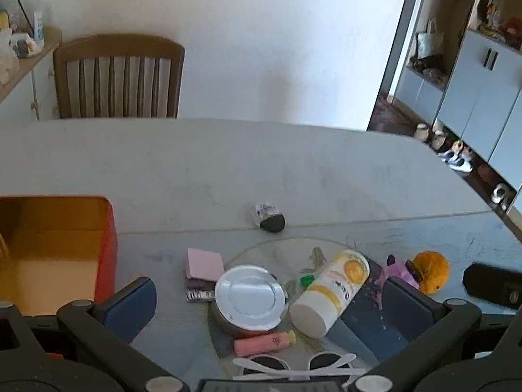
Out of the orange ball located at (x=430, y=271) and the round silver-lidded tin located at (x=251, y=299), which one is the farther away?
orange ball
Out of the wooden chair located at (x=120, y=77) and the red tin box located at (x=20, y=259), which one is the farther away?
wooden chair
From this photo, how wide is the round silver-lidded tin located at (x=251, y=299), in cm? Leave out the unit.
7.3
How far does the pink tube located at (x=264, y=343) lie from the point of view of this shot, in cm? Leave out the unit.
31.8
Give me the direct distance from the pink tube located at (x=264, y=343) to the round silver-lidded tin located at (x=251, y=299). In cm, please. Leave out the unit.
4.6
